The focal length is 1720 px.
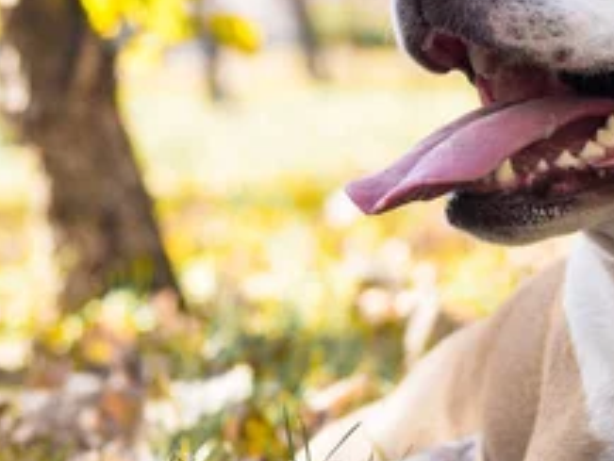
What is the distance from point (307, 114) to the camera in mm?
23149

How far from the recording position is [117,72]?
20.7 feet

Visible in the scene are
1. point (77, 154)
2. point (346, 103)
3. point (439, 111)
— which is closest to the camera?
point (77, 154)

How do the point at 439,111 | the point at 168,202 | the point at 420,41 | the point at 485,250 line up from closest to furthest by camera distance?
1. the point at 420,41
2. the point at 485,250
3. the point at 168,202
4. the point at 439,111

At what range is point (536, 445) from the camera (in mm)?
3088

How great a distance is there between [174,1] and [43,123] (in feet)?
2.16

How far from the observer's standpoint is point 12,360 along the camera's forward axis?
5.55 meters

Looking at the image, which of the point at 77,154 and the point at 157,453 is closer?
the point at 157,453

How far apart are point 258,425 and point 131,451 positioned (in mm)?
322

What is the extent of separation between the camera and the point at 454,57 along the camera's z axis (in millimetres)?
2988

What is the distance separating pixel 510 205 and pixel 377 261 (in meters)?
4.27

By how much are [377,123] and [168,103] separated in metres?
10.2

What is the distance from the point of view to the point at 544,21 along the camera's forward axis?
106 inches

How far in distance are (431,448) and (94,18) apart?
2.89 m

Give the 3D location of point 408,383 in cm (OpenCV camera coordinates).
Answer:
(23, 35, 395)

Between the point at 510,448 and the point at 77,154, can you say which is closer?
the point at 510,448

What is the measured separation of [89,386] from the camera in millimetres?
4822

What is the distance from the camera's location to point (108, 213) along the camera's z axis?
6295 mm

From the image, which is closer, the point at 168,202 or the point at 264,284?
the point at 264,284

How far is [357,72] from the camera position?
40843mm

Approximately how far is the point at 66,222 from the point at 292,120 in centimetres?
1552

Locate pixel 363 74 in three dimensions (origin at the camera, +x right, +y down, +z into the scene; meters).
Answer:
(1.29, -3.55, 39.15)

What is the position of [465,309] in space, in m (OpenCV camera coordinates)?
(0.52, 0.26, 5.64)
